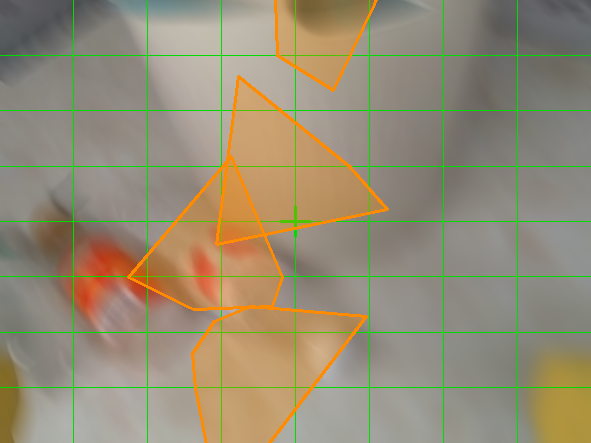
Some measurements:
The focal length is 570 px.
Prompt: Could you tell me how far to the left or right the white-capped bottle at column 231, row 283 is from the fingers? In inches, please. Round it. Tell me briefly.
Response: From here, 1 inch left.

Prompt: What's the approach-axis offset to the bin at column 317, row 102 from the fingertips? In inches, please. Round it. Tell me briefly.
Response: Close to 9 inches.

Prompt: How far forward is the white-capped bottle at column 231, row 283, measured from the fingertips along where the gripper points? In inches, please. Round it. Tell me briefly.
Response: 10 inches or so.

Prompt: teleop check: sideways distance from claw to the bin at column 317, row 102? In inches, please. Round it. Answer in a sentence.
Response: I'd say 1 inch right.

